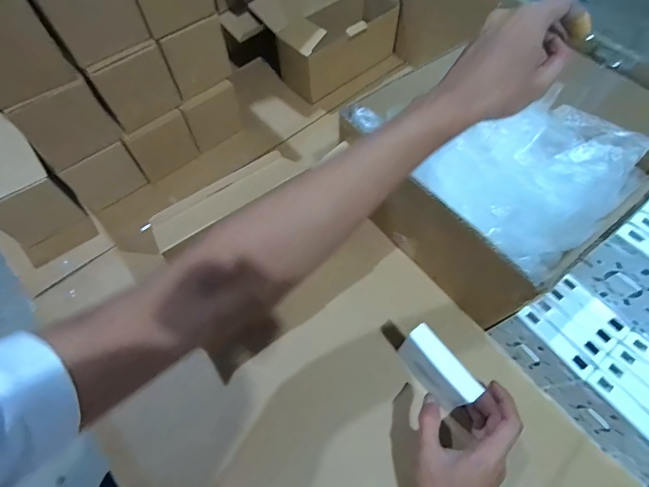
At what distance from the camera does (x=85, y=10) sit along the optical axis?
0.571 metres

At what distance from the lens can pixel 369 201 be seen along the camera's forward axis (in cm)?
29.0

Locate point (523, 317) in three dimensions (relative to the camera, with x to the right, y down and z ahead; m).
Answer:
(0.218, 0.081, 0.385)

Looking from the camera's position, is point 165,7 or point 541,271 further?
point 165,7

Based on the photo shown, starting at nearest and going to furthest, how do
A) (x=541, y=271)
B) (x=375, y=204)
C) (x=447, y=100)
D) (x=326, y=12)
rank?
(x=447, y=100)
(x=375, y=204)
(x=541, y=271)
(x=326, y=12)

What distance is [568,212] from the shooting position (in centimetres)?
45.2

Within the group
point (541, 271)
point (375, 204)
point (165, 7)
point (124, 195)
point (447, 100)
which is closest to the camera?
point (447, 100)

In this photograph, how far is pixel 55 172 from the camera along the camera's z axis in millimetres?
455

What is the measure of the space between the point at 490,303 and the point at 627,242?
150 mm

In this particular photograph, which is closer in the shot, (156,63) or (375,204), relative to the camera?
(375,204)

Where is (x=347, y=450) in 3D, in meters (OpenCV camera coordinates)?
(0.027, 0.237, 0.402)

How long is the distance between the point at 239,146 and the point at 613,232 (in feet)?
1.734

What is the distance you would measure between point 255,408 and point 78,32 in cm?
66.8

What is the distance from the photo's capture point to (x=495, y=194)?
1.505 feet

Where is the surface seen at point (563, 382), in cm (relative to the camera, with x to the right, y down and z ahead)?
(25.8, 15.0, 37.9)

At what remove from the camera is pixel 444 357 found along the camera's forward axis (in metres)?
0.363

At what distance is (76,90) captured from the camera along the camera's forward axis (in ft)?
1.319

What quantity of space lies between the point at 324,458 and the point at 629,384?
12.83 inches

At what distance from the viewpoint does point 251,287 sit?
0.856ft

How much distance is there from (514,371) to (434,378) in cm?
11.2

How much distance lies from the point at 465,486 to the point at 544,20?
40.0 cm

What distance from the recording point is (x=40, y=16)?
1.193 feet
